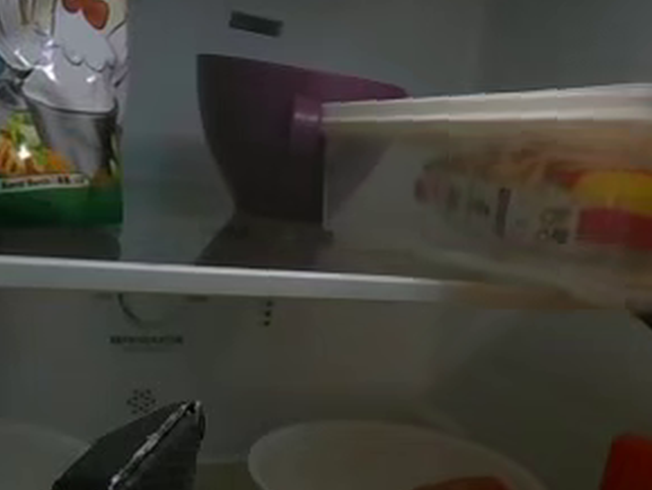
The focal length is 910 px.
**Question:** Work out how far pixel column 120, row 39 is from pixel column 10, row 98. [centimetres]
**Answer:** 6.4 cm.

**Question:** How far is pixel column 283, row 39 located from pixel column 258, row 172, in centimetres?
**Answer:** 14.6 cm.

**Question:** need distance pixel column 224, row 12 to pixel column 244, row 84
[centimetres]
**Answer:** 12.8 cm.

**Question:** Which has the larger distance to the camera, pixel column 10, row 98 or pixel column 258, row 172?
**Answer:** Pixel column 258, row 172.

